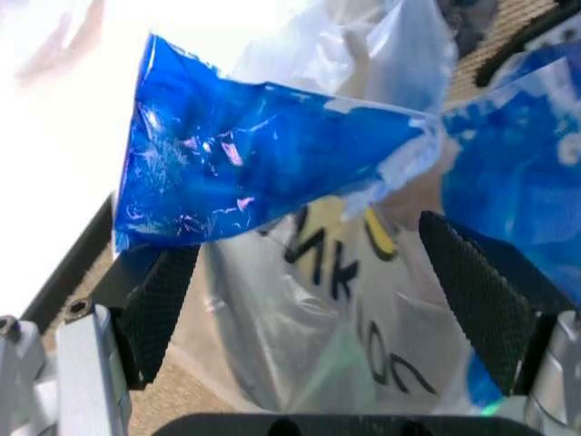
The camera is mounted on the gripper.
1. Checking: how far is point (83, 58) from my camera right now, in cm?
Approximately 35.2 cm.
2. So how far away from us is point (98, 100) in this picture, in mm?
Close to 391 mm.
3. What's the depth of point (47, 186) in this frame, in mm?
It's roughly 396 mm from the lens.
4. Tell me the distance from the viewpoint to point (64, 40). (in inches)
Point (64, 40) sits about 11.9 in away.
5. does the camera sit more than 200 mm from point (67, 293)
yep
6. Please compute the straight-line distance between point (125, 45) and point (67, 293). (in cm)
Roughly 32.2 cm.
